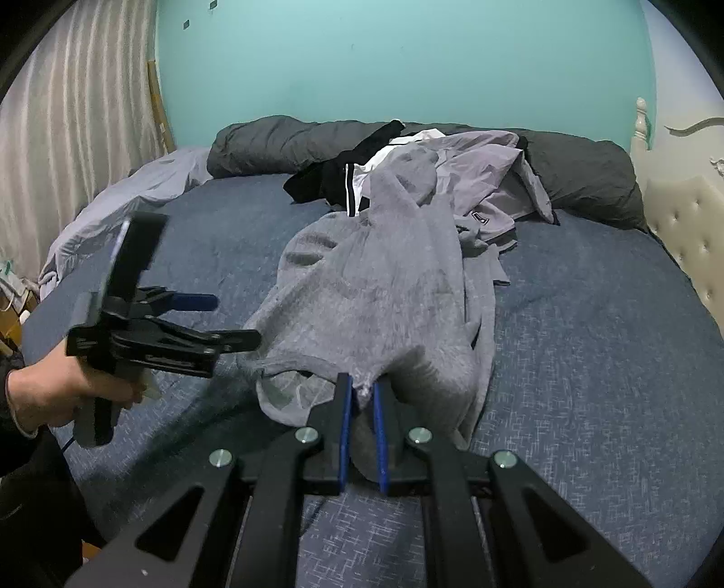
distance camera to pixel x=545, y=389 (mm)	280
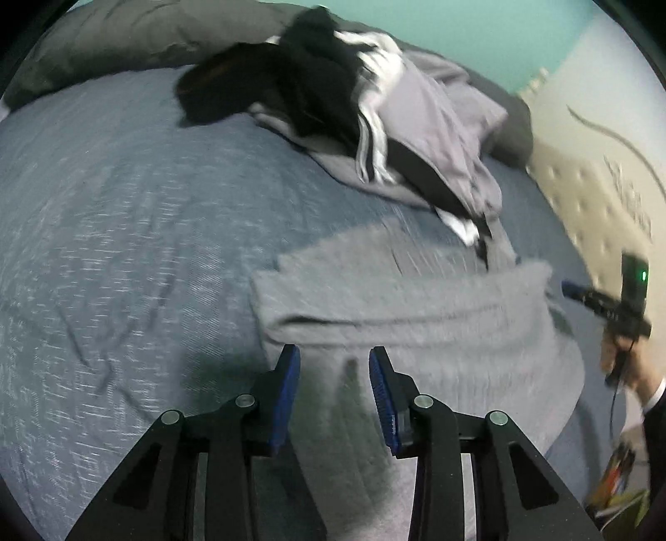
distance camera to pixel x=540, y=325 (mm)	268
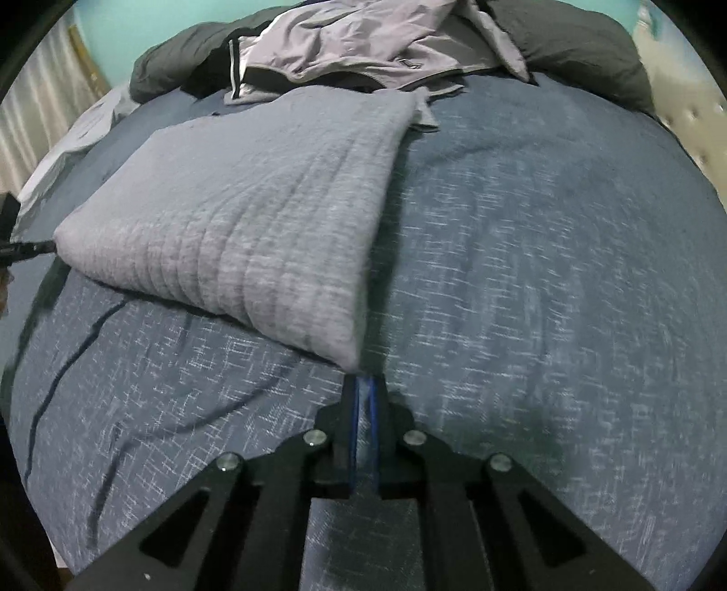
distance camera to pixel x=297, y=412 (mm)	145
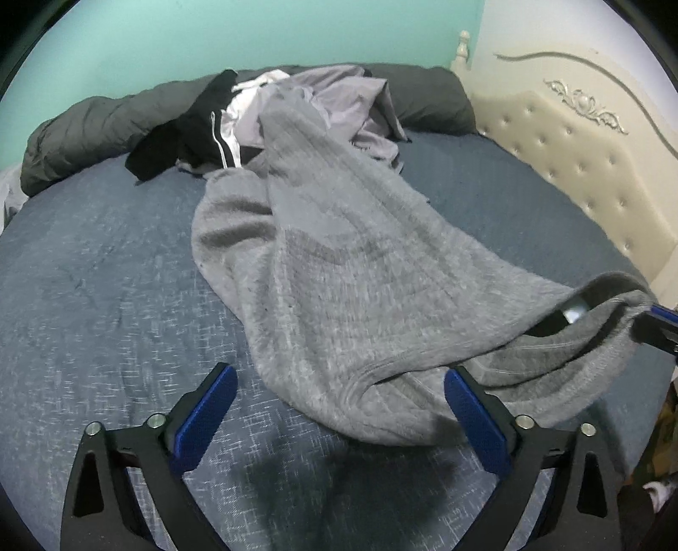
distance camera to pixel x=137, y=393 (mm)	169
